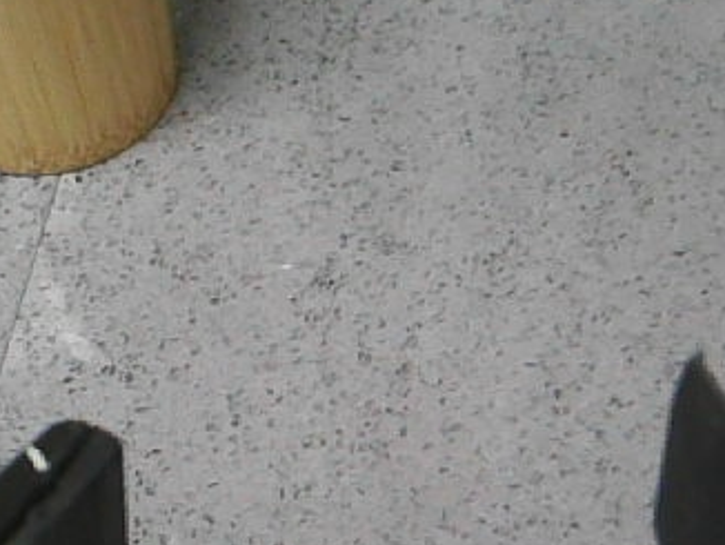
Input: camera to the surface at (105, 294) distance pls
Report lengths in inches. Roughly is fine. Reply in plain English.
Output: From where the picture was taken, the surface at (105, 294) is about 12 in away.
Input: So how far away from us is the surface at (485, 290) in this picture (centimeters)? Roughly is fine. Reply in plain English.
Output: The camera is separated from the surface at (485, 290) by 31 cm.
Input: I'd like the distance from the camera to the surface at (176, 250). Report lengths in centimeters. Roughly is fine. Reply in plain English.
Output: Relative to the camera, the surface at (176, 250) sits at a depth of 32 cm.
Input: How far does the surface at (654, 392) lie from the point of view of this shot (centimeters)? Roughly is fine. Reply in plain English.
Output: The range from the camera to the surface at (654, 392) is 30 cm.
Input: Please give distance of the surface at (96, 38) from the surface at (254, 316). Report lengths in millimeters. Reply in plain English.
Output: The real-world distance between the surface at (96, 38) and the surface at (254, 316) is approximately 88 mm.
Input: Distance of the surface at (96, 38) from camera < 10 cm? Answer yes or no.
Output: no
